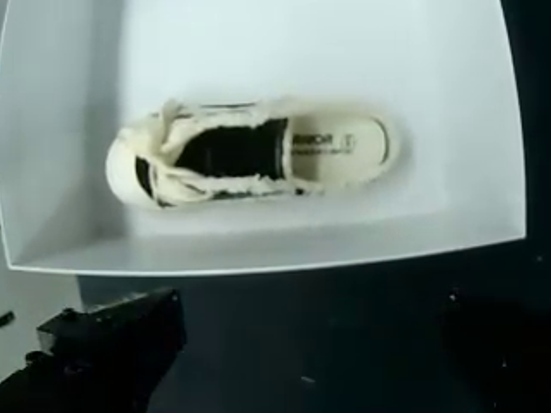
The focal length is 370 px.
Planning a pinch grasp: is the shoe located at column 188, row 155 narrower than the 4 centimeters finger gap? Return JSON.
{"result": false}
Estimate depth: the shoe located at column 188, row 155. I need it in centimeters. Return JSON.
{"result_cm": 28.2}
